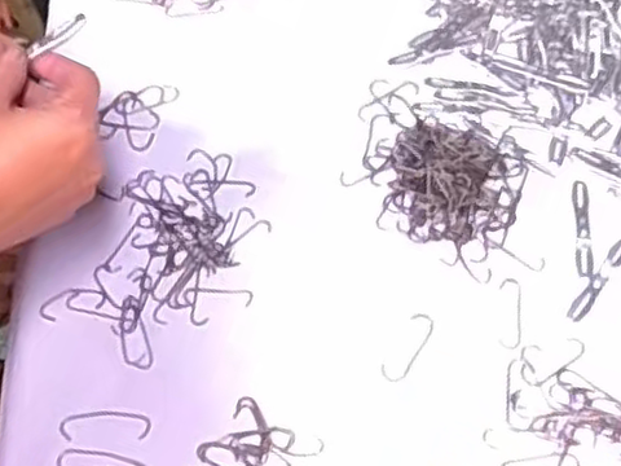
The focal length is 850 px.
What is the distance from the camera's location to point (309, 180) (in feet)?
1.79

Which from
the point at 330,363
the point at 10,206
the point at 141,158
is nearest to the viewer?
the point at 10,206

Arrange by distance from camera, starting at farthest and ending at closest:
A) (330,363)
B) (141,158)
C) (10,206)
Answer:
(141,158) > (330,363) > (10,206)

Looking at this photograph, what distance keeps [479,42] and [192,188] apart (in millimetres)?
223

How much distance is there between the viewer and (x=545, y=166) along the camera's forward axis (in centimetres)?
54.0

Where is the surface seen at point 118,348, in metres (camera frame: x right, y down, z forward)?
(-0.111, 0.067, 0.495)

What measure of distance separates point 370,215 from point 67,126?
0.20 meters

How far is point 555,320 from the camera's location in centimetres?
49.6

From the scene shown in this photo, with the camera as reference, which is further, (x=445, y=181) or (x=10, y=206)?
(x=445, y=181)

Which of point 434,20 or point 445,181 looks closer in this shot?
point 445,181

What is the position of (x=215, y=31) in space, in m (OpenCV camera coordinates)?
(-0.067, -0.142, 0.601)

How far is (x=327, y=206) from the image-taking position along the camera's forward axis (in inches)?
21.11

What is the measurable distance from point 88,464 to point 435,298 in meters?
0.22

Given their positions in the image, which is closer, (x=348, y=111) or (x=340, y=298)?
(x=340, y=298)

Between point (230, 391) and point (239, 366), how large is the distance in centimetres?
1.5

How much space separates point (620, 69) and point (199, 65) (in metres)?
0.29

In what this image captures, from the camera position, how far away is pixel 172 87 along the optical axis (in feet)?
1.90

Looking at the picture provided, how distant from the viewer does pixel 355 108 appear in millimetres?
569

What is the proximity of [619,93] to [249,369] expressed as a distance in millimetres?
305

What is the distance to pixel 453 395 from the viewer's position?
47.7cm

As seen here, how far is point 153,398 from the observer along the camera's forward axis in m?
0.48

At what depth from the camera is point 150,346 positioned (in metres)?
0.50

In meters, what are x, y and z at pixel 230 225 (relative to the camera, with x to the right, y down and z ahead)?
(-0.050, -0.004, 0.530)
